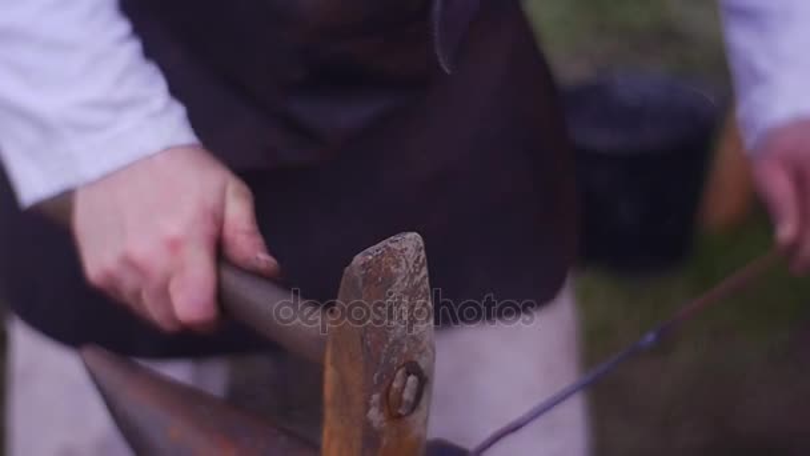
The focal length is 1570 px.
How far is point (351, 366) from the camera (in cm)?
80.9
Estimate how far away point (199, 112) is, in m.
1.064
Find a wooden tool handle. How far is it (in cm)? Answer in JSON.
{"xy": [248, 300], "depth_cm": 91.9}
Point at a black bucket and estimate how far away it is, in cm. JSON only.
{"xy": [640, 167], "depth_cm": 230.4}
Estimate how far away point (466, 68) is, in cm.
107.2
